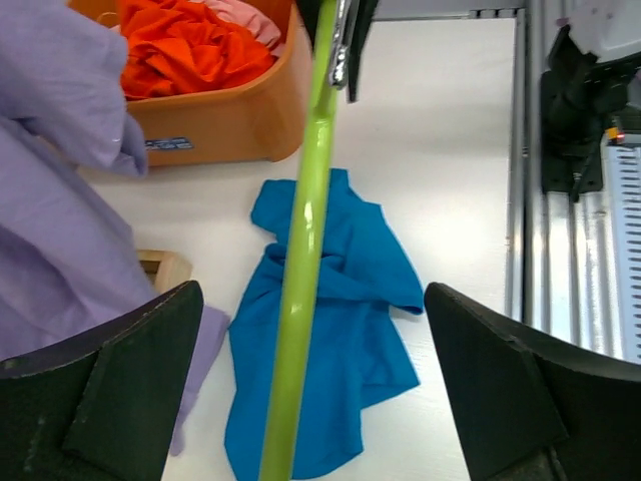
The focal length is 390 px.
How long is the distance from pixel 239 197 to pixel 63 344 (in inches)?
20.21

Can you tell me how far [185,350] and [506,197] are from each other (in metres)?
0.482

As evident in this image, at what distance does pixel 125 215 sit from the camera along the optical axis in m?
0.619

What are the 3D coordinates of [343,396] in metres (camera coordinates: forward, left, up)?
(0.415, -0.022, -0.162)

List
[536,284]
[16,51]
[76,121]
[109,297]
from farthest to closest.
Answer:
[536,284]
[109,297]
[76,121]
[16,51]

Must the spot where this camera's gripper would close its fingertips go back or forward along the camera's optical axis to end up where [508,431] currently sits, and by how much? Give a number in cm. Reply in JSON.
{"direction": "back", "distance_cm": 5.9}

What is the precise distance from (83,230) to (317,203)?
0.281m

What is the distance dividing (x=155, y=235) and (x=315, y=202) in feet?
1.673

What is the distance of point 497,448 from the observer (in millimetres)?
96

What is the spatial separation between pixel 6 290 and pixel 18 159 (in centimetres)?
18.6

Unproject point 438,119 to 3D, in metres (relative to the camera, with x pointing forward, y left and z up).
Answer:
(0.579, -0.173, 0.185)

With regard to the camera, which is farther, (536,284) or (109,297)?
(536,284)

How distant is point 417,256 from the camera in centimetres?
49.7

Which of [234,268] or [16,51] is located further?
[234,268]

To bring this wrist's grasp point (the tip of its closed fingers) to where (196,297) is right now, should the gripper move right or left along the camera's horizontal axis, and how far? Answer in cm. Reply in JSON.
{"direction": "left", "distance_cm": 4.5}

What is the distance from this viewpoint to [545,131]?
20.78 inches

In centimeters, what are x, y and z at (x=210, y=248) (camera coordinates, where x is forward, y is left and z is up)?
(56.2, 16.0, -0.6)

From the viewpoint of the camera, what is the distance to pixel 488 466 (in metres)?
0.101

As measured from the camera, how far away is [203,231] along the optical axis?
57.6cm

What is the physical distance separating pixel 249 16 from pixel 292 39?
0.525 feet

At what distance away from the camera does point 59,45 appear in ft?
0.891

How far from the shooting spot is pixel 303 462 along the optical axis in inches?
16.08

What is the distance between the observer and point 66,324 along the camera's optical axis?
46.4 cm

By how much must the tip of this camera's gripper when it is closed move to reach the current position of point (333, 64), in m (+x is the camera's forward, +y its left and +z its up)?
(0.001, -0.006, 0.089)

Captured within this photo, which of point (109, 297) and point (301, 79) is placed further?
point (301, 79)

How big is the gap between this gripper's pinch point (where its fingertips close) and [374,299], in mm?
296

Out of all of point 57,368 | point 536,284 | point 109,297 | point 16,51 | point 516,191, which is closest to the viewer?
point 57,368
